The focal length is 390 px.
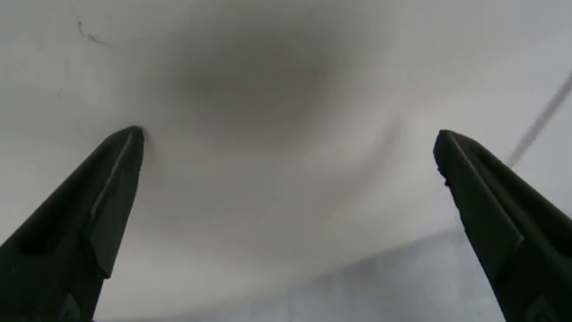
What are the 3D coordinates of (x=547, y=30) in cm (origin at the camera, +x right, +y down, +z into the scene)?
(12.0, -6.0, 18.3)

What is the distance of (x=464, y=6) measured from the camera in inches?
6.43

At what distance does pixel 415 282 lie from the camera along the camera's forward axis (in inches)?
24.94

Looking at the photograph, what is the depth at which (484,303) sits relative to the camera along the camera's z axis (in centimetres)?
59.7

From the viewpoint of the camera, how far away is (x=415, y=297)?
0.62 m

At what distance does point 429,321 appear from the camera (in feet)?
2.00

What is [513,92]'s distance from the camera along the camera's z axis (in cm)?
21.8

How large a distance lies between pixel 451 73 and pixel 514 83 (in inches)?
1.71

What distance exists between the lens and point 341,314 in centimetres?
64.8

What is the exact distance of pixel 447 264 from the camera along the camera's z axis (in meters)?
0.63

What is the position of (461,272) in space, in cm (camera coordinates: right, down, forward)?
(26.9, 17.2, 61.9)

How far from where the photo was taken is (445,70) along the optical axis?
195mm

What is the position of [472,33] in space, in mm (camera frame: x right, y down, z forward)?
(84, -57, 178)
